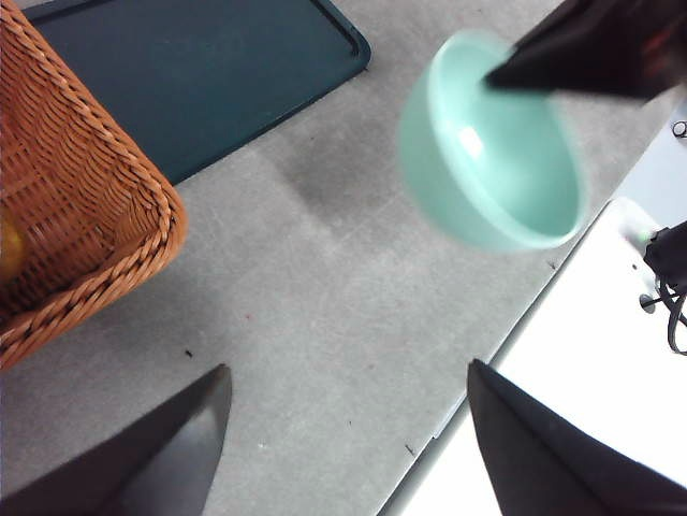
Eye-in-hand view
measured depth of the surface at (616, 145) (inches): 21.6
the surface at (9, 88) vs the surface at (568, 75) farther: surface at (9, 88)
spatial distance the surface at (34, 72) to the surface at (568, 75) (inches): 11.4
